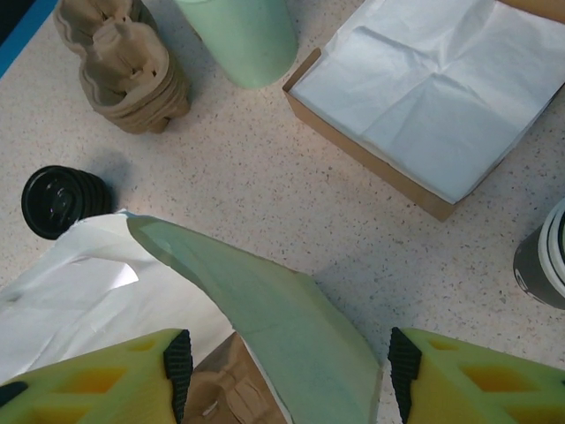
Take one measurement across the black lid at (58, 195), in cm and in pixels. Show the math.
Actual span ≈ 8.0 cm
Opposite edges: (26, 221), (76, 181)
Apparent span = √((76 - 26)² + (221 - 181)²) = 64 px
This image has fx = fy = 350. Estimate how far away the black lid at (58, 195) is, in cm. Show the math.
Depth = focal length · actual span / apparent span = 350 · 8.0 / 64 = 43.8 cm
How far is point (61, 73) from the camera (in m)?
0.558
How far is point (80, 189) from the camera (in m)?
0.410
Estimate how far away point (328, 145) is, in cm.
39.1
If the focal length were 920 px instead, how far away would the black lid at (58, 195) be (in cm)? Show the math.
Depth = focal length · actual span / apparent span = 920 · 8.0 / 64 = 115.0 cm
